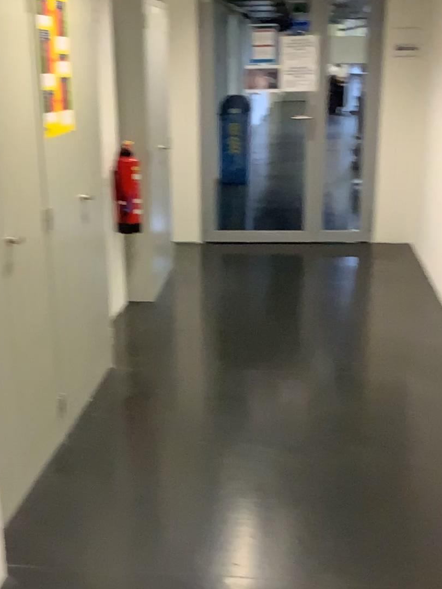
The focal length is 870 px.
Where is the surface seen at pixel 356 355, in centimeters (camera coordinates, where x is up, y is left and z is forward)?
(-33, -73, 471)

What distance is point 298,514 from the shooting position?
3055 millimetres

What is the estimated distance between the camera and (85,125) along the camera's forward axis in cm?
409

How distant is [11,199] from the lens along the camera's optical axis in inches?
121

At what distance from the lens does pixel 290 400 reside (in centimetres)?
410

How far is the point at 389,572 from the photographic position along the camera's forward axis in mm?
2707

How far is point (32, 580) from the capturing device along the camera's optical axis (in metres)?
2.65

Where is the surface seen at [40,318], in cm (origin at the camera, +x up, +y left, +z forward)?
(-9, 71, 339)

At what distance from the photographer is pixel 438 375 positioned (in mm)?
4368

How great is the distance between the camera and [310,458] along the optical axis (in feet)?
11.5

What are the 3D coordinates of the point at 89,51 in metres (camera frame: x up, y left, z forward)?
(1.14, 0.62, 4.19)

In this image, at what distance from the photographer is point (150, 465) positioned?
11.3 feet
